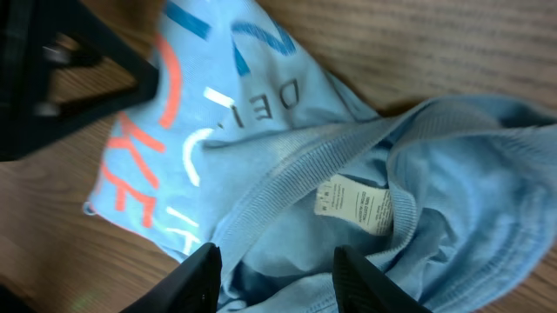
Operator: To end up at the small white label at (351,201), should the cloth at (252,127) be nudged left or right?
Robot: right
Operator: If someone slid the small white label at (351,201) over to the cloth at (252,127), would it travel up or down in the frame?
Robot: up
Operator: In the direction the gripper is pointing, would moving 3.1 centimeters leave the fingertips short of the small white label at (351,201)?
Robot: Yes.
